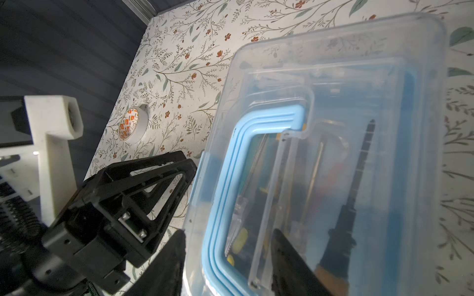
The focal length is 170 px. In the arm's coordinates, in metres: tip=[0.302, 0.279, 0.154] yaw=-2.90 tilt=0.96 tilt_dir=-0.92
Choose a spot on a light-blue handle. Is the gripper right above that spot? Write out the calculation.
Light-blue handle: at (272, 120)
Spot straight below the gripper: (283, 225)
Error right in the image: about 0.029 m, after correcting for the viewing angle (in raw pixels, the point is left of the landing spot)
Error up in the image: about 0.071 m
Image right, in the arm's axes = (cos(yaw), sin(yaw)) = (cos(-2.90), sin(-2.90)) = (-0.971, -0.239)
Image up, in the arm's axes = (-sin(yaw), cos(yaw)) = (0.239, -0.971)
Move = error right * image right + error up * image up = 0.029 * (-0.971, -0.239) + 0.071 * (0.239, -0.971) = (-0.011, -0.076) m
New position = tip + move = (0.302, 0.279) + (-0.011, -0.076) = (0.291, 0.203) m
Distance to move = sqrt((-0.011)^2 + (-0.076)^2) = 0.077 m
Lined up (within 0.02 m)? 0.077 >= 0.02, so no
